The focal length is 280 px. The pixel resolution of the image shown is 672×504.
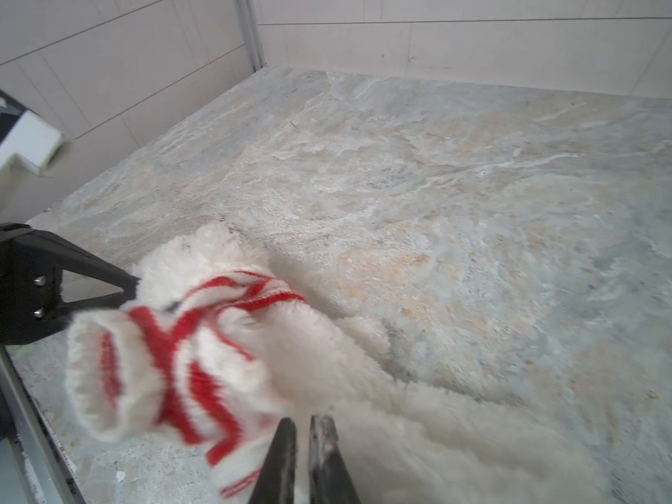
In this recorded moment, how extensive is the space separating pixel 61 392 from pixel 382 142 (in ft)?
1.584

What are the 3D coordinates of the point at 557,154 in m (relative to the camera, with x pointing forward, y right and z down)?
(0.393, 0.262, -0.108)

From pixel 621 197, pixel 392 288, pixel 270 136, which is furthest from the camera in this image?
pixel 270 136

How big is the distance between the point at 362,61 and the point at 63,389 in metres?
0.719

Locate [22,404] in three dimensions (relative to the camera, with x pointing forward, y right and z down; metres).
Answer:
(0.221, -0.297, 0.134)

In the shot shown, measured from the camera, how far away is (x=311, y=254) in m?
0.317

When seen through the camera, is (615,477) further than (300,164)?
No

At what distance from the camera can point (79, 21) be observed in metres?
0.459

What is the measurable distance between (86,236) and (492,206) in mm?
537

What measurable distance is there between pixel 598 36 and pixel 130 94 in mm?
781

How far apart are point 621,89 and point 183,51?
0.778 meters

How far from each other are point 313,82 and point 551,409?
639mm

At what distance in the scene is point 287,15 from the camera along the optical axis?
66.6cm

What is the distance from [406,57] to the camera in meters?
0.600

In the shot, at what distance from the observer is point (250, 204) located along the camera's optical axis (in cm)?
38.3

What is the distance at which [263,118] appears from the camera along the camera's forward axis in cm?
54.8

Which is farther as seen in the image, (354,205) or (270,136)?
(270,136)

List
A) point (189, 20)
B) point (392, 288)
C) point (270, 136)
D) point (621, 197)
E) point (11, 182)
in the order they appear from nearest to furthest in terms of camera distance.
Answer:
point (11, 182) < point (392, 288) < point (621, 197) < point (270, 136) < point (189, 20)

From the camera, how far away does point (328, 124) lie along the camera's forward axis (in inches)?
19.93

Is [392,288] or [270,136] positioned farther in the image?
[270,136]

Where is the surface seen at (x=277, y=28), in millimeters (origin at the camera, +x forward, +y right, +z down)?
(696, -147, -495)

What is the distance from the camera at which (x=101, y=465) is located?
191 millimetres

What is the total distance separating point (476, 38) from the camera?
53.2 centimetres
